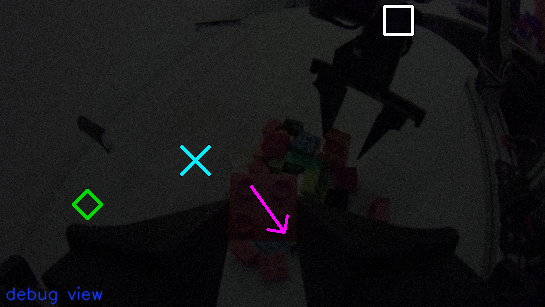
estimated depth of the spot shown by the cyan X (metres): 0.310
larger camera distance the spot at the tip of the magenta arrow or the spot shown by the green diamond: spot shown by the green diamond
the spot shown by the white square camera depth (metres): 0.180
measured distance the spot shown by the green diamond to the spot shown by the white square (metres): 0.610
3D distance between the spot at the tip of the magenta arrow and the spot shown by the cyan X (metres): 0.247
